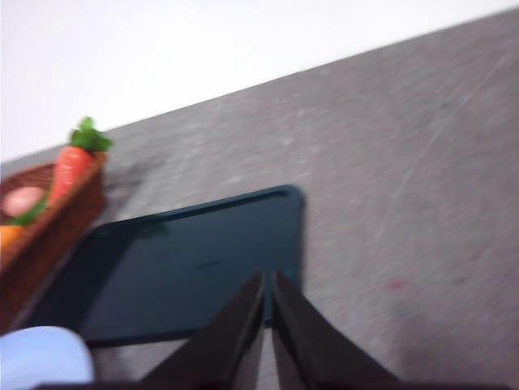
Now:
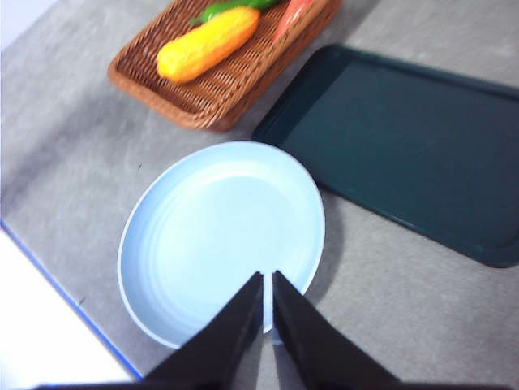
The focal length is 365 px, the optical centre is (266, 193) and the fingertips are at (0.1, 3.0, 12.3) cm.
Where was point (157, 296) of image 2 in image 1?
out of view
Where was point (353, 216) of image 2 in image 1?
[137, 355]
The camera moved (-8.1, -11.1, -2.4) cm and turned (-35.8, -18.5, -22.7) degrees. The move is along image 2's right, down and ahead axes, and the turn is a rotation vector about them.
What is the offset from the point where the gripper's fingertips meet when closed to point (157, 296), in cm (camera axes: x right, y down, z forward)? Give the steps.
In image 1: out of view, so can't triangulate
Depth by eye ≈ 34.3 cm
Right of the camera ≈ -10.1 cm
Down from the camera ≈ 9.6 cm
From the fingertips = (right, down, depth) - fingertips = (-10.1, 9.6, 34.3) - (0.1, 3.0, 12.3) = (-10.2, 6.6, 22.0) cm
Between the fingers? no
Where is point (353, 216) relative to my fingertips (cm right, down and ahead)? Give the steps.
In image 1: (137, 355)
Lens distortion: small
Without the rotation = (137, 355) rotated by (35.8, 18.5, 22.7) degrees = (260, 84)
Parallax in y = 84 - 216 = -132 px
Pixels from centre = 84 - 193 = -109 px
Depth = (focal length · move down - pixels from centre · move ahead) / parallax = (365 · (-11.1) - (-109) · (-2.4)) / (-132) = (-4051.5 - 261.6) / (-132) = -4313.1 / (-132) = 32.7 cm
Right of the camera = (x - centre x) · depth / focal length = (353 - 266) · 32.7 / 365 = 7.8 cm
Down from the camera = (y - centre y) · depth / focal length = (216 - 193) · 32.7 / 365 = 2.1 cm
From the fingertips = (right, down, depth) - fingertips = (7.8, 2.1, 32.7) - (0.1, 3.0, 12.3) = (7.7, -0.9, 20.4) cm
Between the fingers? no
